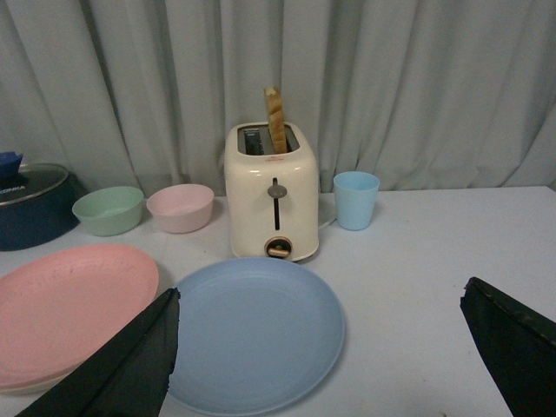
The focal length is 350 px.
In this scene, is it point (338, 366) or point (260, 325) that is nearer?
point (338, 366)

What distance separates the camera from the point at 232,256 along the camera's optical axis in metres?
0.54

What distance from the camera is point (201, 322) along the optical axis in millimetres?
419

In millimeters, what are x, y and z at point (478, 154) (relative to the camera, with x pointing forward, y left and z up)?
(673, -392, 115)

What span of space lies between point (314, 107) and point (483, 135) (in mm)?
332

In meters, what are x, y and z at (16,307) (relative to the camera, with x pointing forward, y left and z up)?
(0.447, 0.342, -0.123)

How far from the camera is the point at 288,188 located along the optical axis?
0.45 metres

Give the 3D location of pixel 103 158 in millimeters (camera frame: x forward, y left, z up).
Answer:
(648, 329, 102)

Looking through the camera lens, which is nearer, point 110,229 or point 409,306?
point 409,306

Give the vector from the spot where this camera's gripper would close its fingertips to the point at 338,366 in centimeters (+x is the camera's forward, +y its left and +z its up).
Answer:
(27.0, -5.7, -14.3)

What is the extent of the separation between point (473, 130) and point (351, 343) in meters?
0.48

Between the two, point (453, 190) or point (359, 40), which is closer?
point (359, 40)

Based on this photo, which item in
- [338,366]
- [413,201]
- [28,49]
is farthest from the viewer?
[413,201]

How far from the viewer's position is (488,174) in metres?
0.70

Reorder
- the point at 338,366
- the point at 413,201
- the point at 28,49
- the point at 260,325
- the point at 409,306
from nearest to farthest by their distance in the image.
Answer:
the point at 338,366
the point at 260,325
the point at 409,306
the point at 28,49
the point at 413,201

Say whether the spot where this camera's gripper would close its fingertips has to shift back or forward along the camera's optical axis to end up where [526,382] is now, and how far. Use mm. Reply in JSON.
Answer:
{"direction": "back", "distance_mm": 25}

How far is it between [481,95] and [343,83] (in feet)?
0.82

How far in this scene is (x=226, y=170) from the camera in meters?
0.47

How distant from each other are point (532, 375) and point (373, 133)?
1.981 feet

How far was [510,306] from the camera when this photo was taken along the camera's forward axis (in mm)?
83

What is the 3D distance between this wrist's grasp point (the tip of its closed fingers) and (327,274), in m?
0.41

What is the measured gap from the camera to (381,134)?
637 millimetres

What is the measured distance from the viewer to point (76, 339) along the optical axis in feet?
1.32

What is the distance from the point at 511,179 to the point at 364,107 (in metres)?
0.36

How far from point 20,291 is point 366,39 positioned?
2.047 ft

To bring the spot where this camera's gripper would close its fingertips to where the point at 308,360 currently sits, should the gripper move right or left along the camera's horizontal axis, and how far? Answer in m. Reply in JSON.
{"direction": "right", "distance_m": 0.025}

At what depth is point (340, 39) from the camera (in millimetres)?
561
